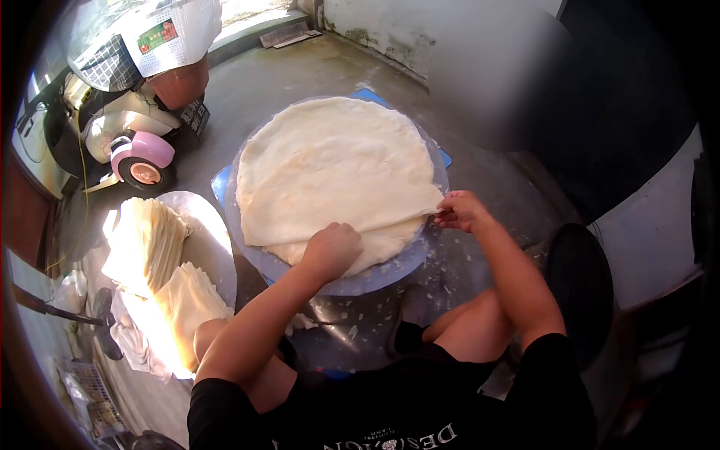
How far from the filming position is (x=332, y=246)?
1.313ft

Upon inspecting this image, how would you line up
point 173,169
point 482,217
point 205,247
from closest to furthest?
1. point 482,217
2. point 205,247
3. point 173,169

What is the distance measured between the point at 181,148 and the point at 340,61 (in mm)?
1203

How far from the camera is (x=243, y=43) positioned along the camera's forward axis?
1.39 metres

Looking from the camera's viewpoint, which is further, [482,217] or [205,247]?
[205,247]

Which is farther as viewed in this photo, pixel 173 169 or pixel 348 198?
pixel 173 169

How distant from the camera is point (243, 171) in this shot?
54.5cm

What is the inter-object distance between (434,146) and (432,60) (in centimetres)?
96.6

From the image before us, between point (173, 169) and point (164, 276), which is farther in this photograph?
point (173, 169)

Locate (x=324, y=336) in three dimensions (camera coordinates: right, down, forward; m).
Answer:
(-0.118, 0.421, 0.699)

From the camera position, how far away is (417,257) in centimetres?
53.3

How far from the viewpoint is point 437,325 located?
0.49 meters

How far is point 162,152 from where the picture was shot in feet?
2.33

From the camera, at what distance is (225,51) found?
132.0cm

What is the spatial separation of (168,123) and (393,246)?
1.11m

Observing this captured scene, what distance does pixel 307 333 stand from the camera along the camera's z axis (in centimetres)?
68.2

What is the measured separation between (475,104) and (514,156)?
39.1 cm

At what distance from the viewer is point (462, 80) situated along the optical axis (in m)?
1.14

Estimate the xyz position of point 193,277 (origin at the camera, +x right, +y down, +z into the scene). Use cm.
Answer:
(-37.8, 14.9, 41.3)

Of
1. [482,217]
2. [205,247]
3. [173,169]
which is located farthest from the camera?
[173,169]

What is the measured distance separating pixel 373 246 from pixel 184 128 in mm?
1106

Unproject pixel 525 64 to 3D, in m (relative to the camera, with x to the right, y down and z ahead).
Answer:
(0.903, -0.800, 0.802)

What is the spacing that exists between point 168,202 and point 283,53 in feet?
5.04
